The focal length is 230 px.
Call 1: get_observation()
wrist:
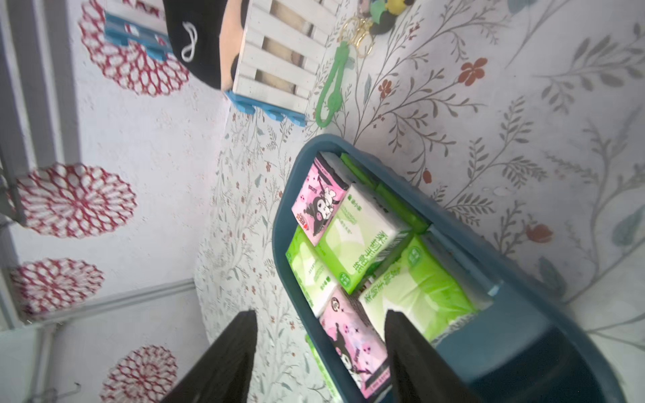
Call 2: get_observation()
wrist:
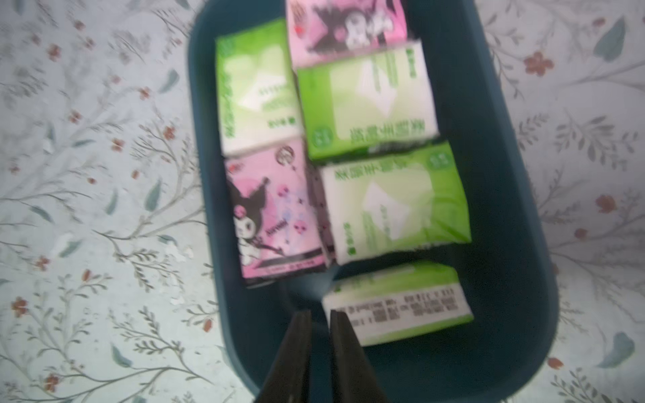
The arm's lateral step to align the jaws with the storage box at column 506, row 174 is 3.5 in right.
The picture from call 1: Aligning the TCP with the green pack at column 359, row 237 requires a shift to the right.
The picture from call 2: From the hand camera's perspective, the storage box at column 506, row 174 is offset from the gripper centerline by 1.9 in up.
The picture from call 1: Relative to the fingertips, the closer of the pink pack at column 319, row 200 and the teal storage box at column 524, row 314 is the pink pack.
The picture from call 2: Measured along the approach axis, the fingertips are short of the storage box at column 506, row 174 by 1.6 in.
